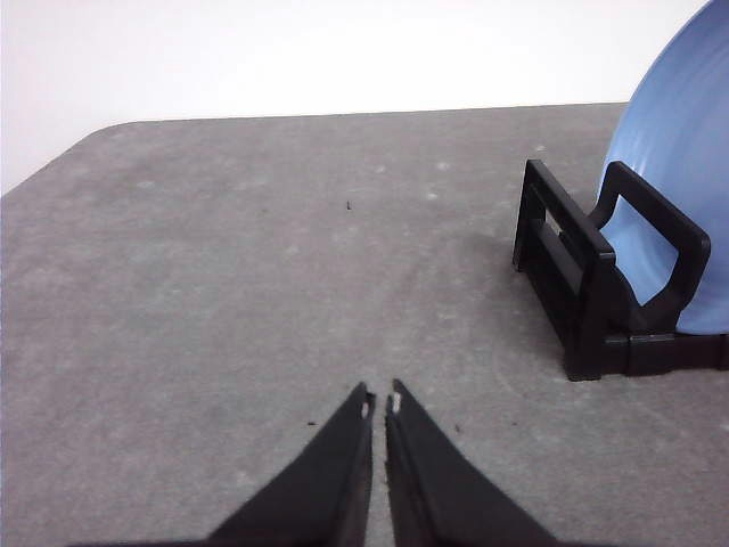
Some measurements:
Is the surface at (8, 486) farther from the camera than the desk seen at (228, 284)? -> No.
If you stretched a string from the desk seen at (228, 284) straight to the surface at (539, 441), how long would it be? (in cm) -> About 23.3 cm.
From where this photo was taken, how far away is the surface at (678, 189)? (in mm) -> About 330 mm.
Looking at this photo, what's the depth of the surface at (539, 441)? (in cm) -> About 24.7 cm.
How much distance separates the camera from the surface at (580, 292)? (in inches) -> About 10.3 in.
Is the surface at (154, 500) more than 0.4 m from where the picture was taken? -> No.
